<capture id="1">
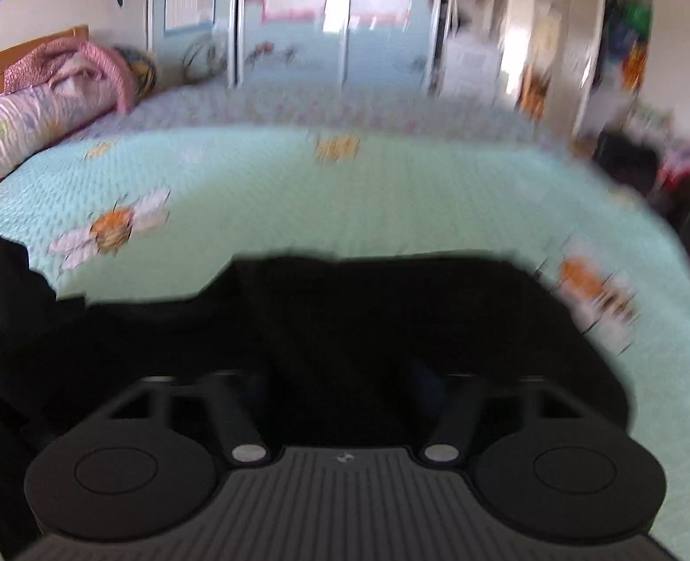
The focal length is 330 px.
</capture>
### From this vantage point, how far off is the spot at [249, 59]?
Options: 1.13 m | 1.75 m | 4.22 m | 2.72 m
1.75 m

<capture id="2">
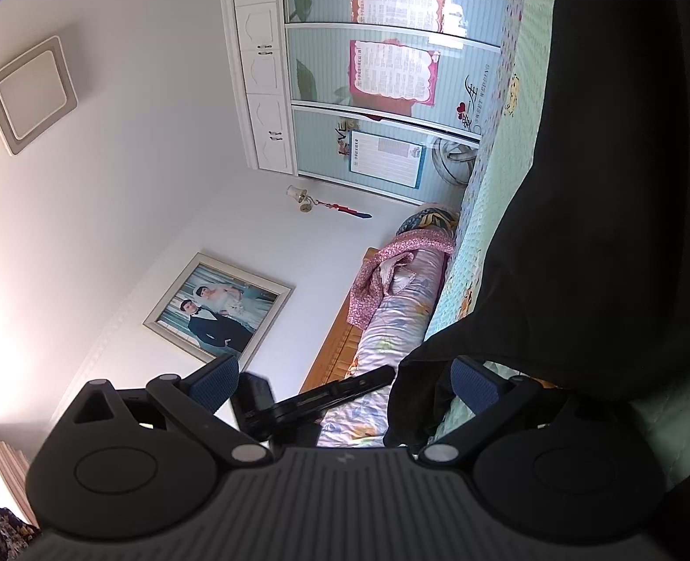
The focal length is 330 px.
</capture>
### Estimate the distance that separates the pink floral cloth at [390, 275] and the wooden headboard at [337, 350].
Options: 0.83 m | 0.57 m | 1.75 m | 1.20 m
0.57 m

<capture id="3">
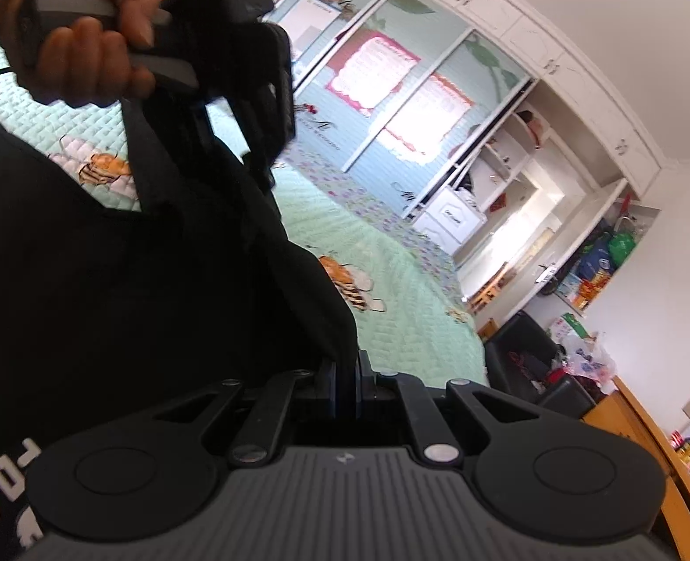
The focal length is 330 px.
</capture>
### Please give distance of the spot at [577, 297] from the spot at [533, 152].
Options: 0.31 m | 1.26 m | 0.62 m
1.26 m

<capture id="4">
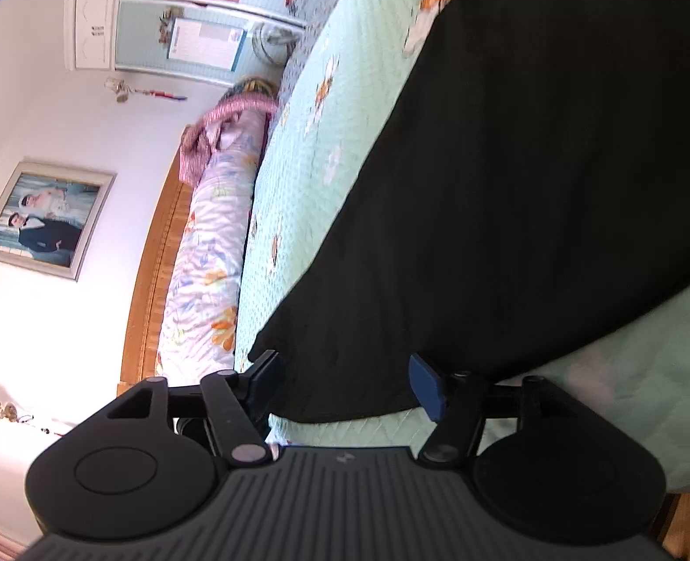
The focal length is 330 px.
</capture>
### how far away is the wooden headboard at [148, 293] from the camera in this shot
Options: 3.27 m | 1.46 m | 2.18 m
1.46 m

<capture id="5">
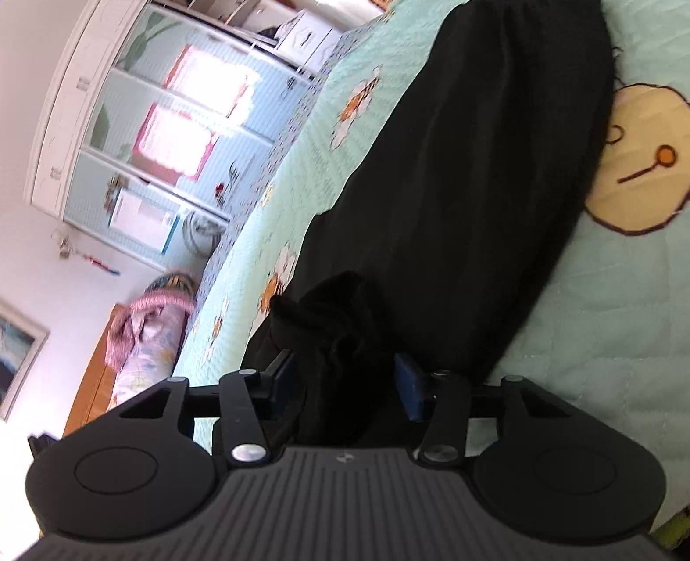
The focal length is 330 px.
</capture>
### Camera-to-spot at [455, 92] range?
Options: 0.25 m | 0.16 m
0.16 m

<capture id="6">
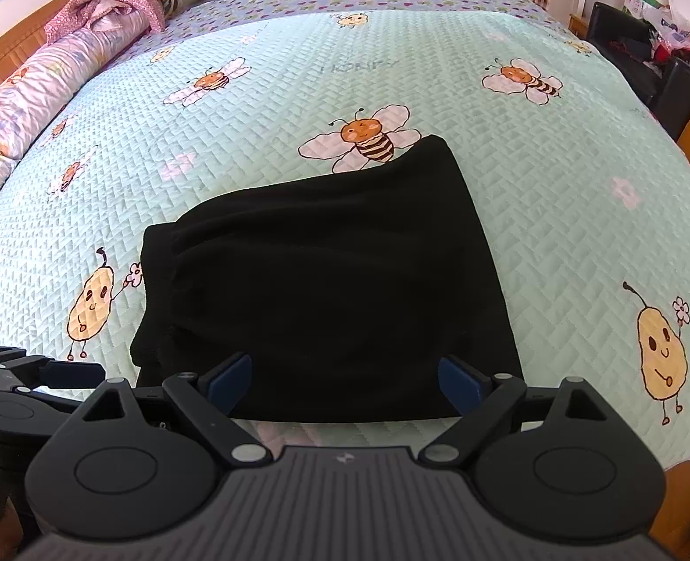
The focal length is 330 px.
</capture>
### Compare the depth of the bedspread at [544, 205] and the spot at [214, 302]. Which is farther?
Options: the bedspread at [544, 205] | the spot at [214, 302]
the bedspread at [544, 205]

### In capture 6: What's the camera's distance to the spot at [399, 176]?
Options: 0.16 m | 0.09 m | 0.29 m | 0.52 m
0.29 m

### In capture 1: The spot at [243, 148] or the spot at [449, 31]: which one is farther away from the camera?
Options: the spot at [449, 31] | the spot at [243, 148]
the spot at [449, 31]

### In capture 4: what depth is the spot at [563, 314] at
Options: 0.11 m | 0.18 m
0.11 m

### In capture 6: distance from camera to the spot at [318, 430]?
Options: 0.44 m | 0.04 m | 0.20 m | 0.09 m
0.20 m

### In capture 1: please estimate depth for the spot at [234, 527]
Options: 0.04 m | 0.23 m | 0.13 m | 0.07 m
0.04 m

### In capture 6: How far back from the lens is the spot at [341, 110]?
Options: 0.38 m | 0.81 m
0.38 m

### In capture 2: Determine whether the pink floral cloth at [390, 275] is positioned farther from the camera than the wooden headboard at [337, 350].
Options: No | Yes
No

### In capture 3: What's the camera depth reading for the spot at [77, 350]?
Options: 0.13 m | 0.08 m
0.13 m

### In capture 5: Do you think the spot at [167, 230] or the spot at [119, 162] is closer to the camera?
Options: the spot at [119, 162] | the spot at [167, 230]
the spot at [119, 162]

